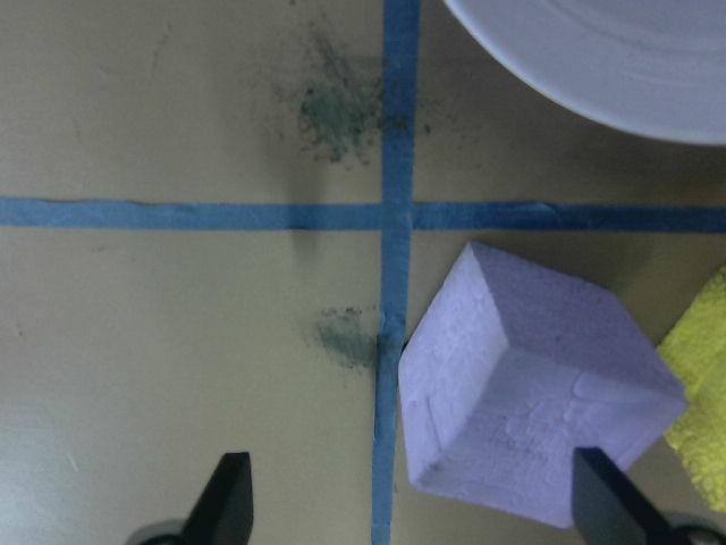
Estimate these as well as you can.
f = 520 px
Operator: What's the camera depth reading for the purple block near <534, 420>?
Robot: around 14 centimeters
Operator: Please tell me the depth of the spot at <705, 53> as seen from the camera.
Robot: around 14 centimeters
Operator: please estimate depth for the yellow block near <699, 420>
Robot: around 18 centimeters
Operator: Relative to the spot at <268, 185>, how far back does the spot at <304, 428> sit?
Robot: around 6 centimeters
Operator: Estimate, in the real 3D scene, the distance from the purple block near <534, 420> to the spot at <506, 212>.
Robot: around 7 centimeters
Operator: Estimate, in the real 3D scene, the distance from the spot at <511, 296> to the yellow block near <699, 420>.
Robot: around 9 centimeters
